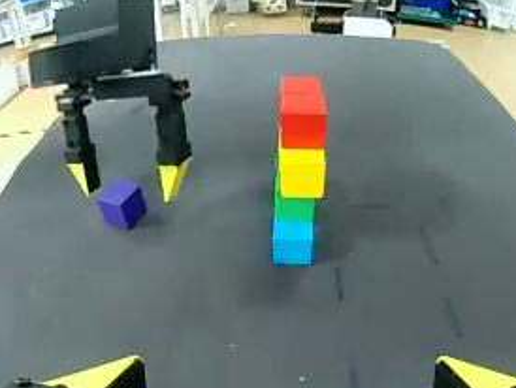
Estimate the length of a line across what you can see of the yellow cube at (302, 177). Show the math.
True size: about 3.4 cm
Edges: (302, 149), (302, 198)
Size in the image = 198 - 149 = 49 px
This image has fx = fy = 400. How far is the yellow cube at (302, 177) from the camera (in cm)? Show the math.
Depth = focal length * true size / size in the image = 400 * 3.4 / 49 = 27.8 cm
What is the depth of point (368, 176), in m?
0.402
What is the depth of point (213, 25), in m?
3.346
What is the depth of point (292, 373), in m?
0.246
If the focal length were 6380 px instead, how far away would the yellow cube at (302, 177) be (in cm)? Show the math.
Depth = focal length * true size / size in the image = 6380 * 3.4 / 49 = 442.7 cm
